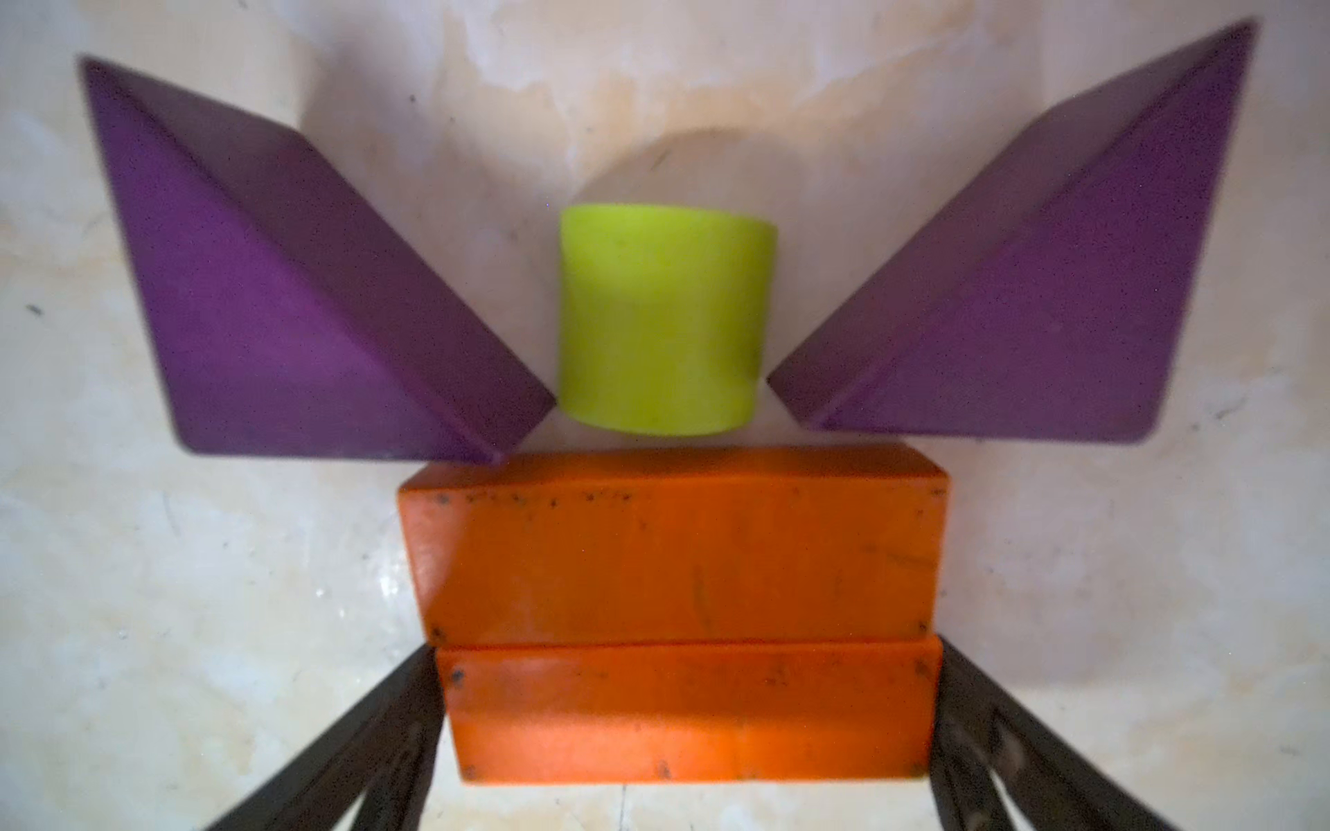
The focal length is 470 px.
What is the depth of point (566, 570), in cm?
7.7
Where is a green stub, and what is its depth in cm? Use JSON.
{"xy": [661, 317], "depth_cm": 6.6}
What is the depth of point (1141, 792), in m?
0.107
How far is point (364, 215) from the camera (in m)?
0.075
